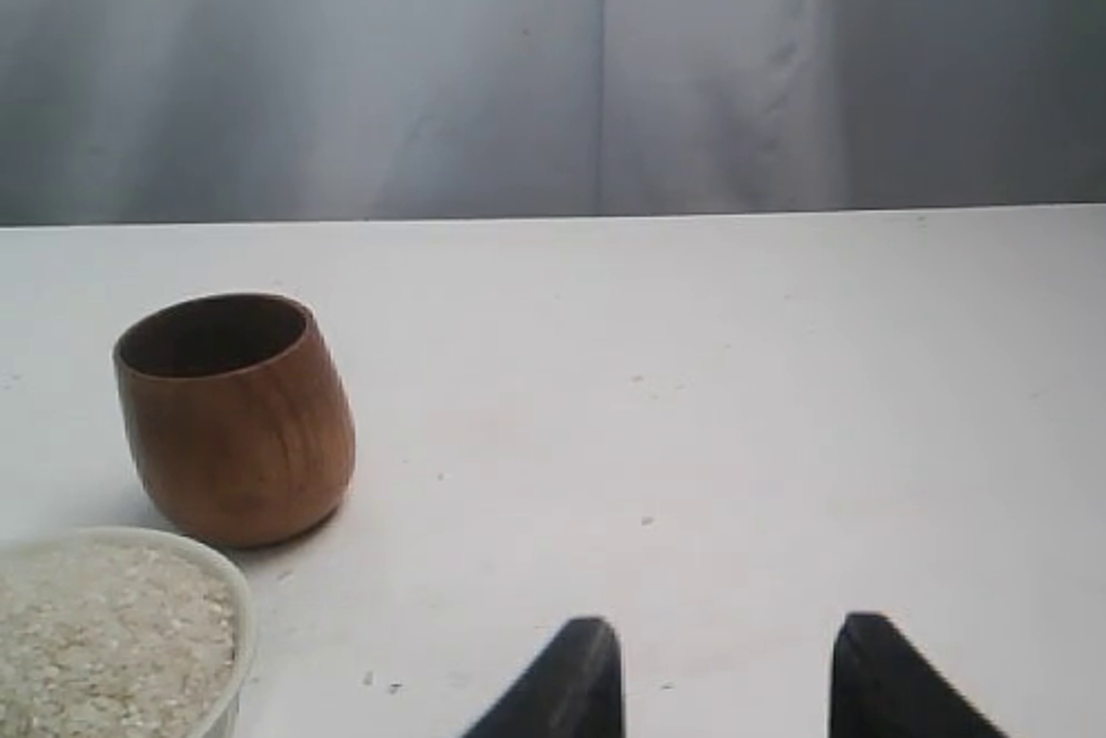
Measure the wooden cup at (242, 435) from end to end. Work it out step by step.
Actual span: about 9.9 cm
Edges: (197, 300), (277, 540)
Span in pixels = sqrt((277 - 197)^2 + (540 - 300)^2) = 253 px
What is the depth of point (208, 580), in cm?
32.5
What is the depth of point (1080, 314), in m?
0.57
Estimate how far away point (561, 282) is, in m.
0.60
